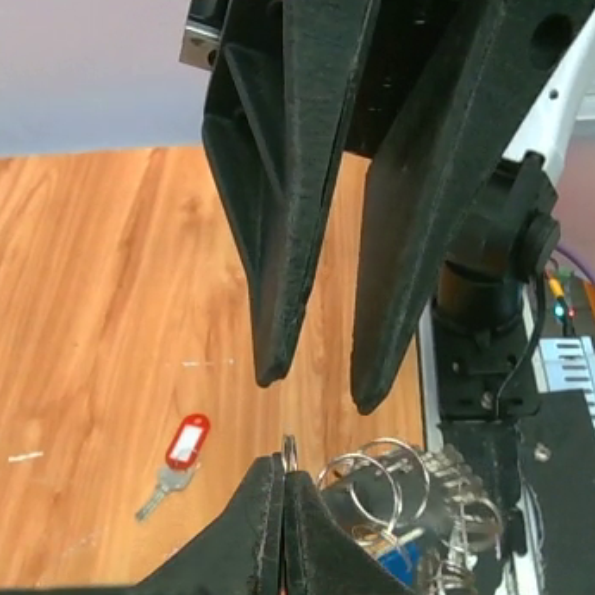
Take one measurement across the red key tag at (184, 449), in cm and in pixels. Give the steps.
Physical size ≈ 4.6 cm
Endpoints: (176, 470), (199, 414)
Apparent size = √((199 − 176)² + (470 − 414)²) = 61 px
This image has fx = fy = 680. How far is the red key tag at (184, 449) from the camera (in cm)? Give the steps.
Distance from the camera = focal length × physical size ÷ apparent size = 680 × 4.6 ÷ 61 = 51.3 cm
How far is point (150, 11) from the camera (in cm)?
65.3
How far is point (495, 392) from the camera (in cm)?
48.3
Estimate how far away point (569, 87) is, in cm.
38.6
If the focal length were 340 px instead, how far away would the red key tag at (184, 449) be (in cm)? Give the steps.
Distance from the camera = focal length × physical size ÷ apparent size = 340 × 4.6 ÷ 61 = 25.6 cm
